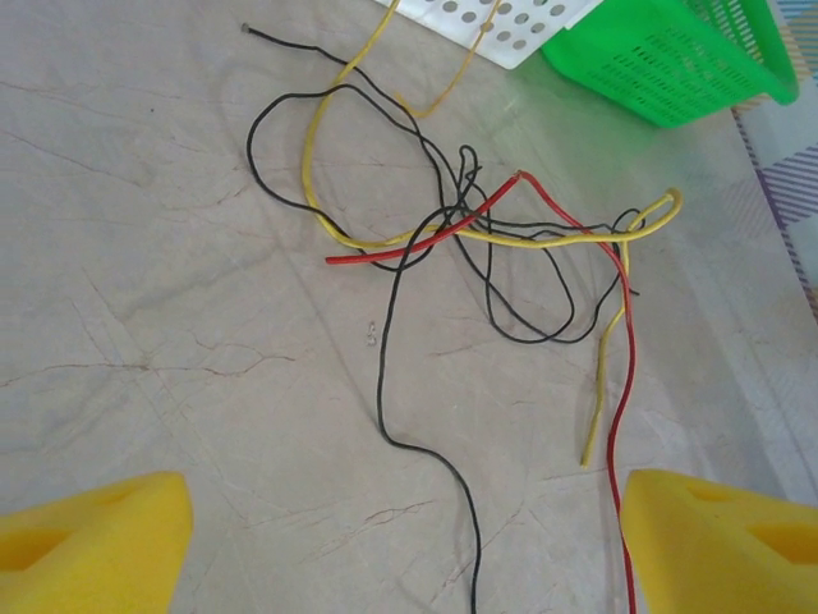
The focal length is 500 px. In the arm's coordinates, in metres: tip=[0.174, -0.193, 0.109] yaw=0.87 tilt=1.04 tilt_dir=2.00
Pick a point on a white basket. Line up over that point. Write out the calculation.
White basket: at (524, 24)
Going straight down, the gripper lands at: (236, 519)
Gap right in the image ~ 0.122 m
Gap up in the image ~ 0.281 m
Image right, in the arm's axes = (cos(yaw), sin(yaw)) = (cos(0.87), sin(0.87)) = (0.645, 0.764)
Image up, in the arm's axes = (-sin(yaw), cos(yaw)) = (-0.764, 0.645)
Move = gap right * image right + gap up * image up = 0.122 * (0.645, 0.764) + 0.281 * (-0.764, 0.645) = (-0.136, 0.274) m
Goal = tip + move = (0.174, -0.193) + (-0.136, 0.274) = (0.038, 0.081) m
Distance to move = sqrt((-0.136)**2 + 0.274**2) = 0.306 m
Lined up before moving (within 0.02 m)? 0.306 >= 0.02, so no
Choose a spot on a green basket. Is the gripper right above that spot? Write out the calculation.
Green basket: at (678, 60)
Going straight down, the gripper lands at: (236, 519)
Gap right in the image ~ 0.251 m
Gap up in the image ~ 0.309 m
Image right, in the arm's axes = (cos(yaw), sin(yaw)) = (cos(0.87), sin(0.87)) = (0.645, 0.764)
Image up, in the arm's axes = (-sin(yaw), cos(yaw)) = (-0.764, 0.645)
Move = gap right * image right + gap up * image up = 0.251 * (0.645, 0.764) + 0.309 * (-0.764, 0.645) = (-0.074, 0.391) m
Goal = tip + move = (0.174, -0.193) + (-0.074, 0.391) = (0.100, 0.198) m
Distance to move = sqrt((-0.074)**2 + 0.391**2) = 0.398 m
Lined up (within 0.02 m)? 0.398 >= 0.02, so no
